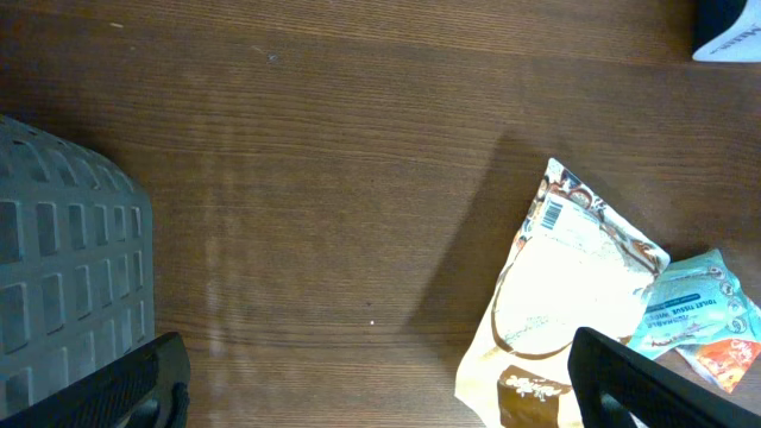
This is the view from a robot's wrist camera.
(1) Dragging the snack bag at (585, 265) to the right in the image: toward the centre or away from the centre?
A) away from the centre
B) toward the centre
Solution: A)
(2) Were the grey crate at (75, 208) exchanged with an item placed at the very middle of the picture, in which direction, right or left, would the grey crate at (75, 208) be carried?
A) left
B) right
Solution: B)
